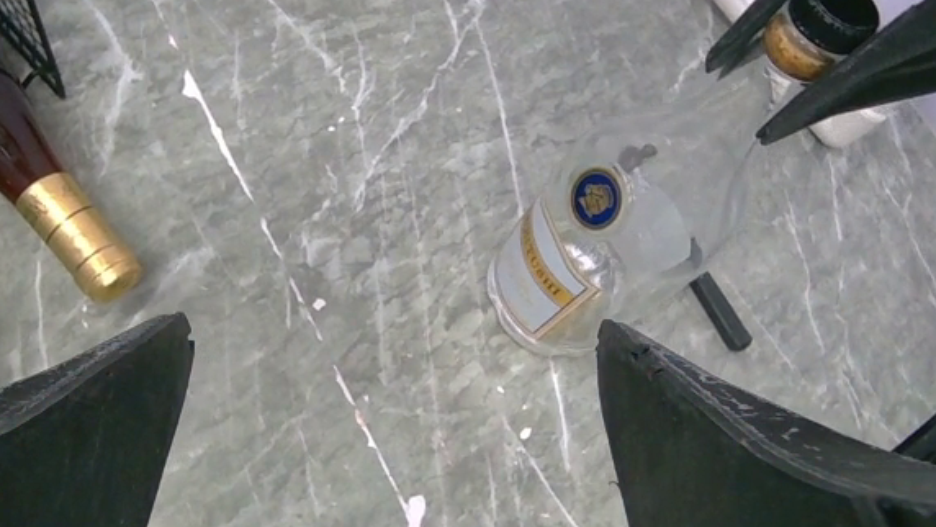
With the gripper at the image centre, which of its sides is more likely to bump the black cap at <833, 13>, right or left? right
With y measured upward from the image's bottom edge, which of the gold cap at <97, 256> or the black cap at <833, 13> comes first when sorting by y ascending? the gold cap
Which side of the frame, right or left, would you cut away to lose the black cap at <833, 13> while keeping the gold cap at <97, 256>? right
